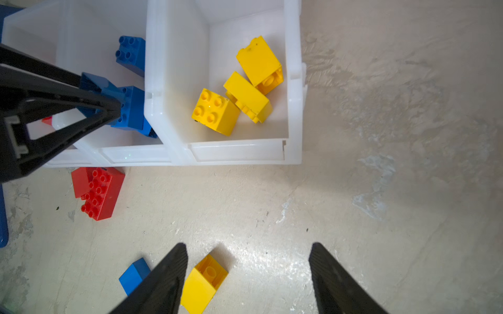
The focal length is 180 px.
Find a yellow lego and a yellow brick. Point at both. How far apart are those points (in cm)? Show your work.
Yellow lego: at (259, 62), depth ≈ 17.3 cm
Yellow brick: at (215, 111), depth ≈ 17.4 cm
Difference in the image plane ≈ 6.2 cm
Depth difference = 17.4 - 17.3 = 0.1 cm
Straight-line distance = √(difference in the image plane² + depth difference²) = √(6.2² + 0.1²) = 6.2 cm
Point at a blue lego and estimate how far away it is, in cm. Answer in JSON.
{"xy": [137, 272], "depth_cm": 22.2}
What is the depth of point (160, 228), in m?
0.234
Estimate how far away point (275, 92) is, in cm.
20.0
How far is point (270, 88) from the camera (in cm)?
19.4
